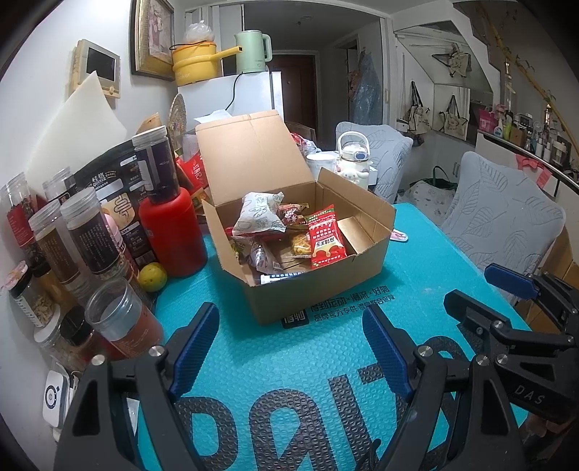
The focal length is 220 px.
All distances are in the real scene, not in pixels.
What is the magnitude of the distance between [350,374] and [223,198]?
0.38 metres

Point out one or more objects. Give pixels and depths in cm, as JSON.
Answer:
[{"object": "red bottle", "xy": [172, 232], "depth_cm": 33.4}, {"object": "open cardboard box", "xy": [326, 290], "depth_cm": 31.6}, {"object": "yellow-green fruit", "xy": [154, 277], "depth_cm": 34.4}, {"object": "red packet", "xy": [326, 243], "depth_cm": 36.5}, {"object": "white printed packet", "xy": [259, 216], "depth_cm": 35.7}]

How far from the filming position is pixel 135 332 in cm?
21.5

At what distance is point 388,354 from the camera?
80mm

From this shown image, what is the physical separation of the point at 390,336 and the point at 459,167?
2369 mm

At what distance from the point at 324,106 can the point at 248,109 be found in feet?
9.65

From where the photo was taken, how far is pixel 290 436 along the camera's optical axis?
17.6 cm

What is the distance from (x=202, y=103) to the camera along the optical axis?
84.4 cm

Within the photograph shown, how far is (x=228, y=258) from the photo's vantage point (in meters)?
0.27

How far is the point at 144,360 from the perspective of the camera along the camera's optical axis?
0.07m

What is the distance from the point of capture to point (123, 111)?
468mm

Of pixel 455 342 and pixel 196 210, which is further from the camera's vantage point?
pixel 196 210

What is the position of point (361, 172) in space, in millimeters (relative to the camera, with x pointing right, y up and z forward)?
(200, 199, 565)

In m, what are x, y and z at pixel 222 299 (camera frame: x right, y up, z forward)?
(-0.108, -0.089, 0.347)

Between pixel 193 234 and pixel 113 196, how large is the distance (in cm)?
18.3

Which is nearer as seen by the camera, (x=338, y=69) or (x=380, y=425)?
(x=380, y=425)

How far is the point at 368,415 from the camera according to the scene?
0.19 meters

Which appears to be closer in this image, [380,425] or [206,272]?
[380,425]
